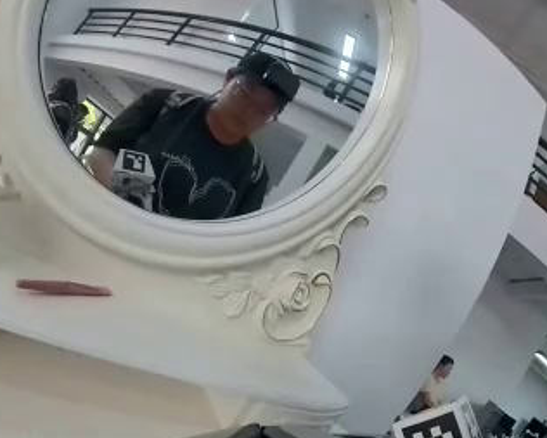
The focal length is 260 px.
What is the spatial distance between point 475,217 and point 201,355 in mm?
785

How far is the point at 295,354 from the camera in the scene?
1.318 ft

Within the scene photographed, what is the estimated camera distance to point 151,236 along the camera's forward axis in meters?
0.258

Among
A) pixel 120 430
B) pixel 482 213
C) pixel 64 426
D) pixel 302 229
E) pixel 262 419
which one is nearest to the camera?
pixel 64 426

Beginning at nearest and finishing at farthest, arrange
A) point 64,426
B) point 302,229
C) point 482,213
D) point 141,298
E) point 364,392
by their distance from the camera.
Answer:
point 64,426 < point 141,298 < point 302,229 < point 364,392 < point 482,213

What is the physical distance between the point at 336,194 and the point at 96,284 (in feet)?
1.065

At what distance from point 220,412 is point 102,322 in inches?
7.14

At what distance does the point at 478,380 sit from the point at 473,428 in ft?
13.478

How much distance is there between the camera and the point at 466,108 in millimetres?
654

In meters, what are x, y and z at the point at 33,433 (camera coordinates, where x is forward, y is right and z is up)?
(0.106, -0.189, -0.150)

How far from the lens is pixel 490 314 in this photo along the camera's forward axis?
2889 mm

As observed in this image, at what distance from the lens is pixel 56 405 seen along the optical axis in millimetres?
145

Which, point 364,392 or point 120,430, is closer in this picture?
point 120,430

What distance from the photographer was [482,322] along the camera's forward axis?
2875 mm

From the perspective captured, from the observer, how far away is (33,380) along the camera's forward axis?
154 millimetres

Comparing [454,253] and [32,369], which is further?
[454,253]

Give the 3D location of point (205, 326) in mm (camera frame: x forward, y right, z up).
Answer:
(309, -89, -136)

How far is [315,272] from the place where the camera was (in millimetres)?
400

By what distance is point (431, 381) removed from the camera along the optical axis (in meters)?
2.288

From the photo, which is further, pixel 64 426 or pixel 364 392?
pixel 364 392

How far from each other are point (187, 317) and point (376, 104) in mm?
443

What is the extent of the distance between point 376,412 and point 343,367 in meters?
0.183

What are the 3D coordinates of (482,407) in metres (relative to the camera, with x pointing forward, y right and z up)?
(2.480, 3.043, -2.358)
